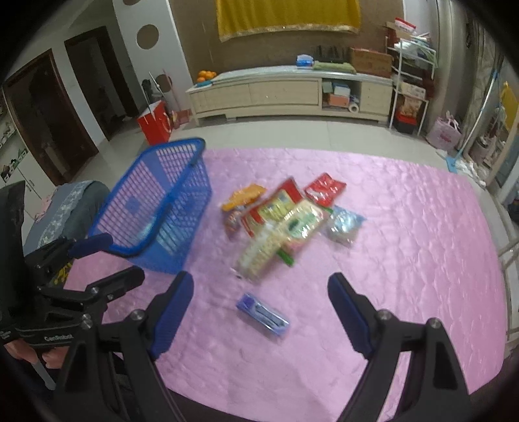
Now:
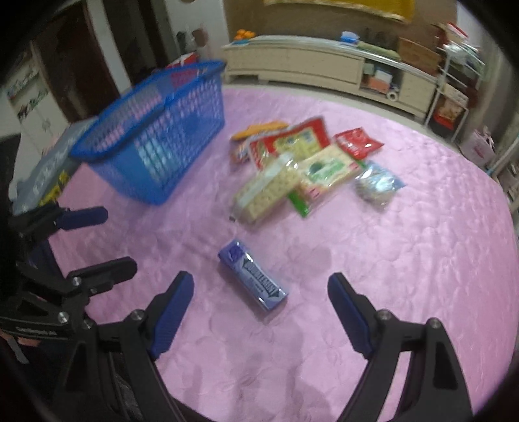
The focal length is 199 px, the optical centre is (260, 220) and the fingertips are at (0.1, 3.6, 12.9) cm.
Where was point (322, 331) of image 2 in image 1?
[320, 342]
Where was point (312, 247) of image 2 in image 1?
[300, 286]
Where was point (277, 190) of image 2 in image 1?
[268, 251]
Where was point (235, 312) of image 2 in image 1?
[257, 341]
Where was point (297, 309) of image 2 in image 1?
[298, 330]
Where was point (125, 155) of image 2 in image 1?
[150, 246]
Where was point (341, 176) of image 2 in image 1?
[313, 226]
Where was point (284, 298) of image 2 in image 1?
[288, 325]
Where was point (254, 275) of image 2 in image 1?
[264, 314]
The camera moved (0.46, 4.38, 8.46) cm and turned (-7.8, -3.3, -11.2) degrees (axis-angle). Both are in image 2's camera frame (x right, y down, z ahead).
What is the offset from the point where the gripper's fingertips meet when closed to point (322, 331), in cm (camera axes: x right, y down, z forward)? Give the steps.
Match in image 1: (320, 342)
Lens distortion: too large to triangulate
Depth ≈ 16.3 cm
Right of the camera ≈ 6.0 cm
Down from the camera ≈ 10.7 cm
From the fingertips = (right, down, depth) - fingertips = (6.0, 10.7, 16.3) - (0.1, 3.6, 12.9) = (5.9, 7.1, 3.4) cm
Between the fingers? no
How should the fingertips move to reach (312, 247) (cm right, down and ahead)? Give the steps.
Match in image 1: (300, 286)
Lens distortion: too large to triangulate
Depth ≈ 20.9 cm
Right of the camera ≈ 5.6 cm
Down from the camera ≈ 2.9 cm
From the fingertips = (right, down, depth) - fingertips = (5.6, 2.9, 20.9) - (0.1, 3.6, 12.9) = (5.5, -0.7, 8.0) cm
Between the fingers? no
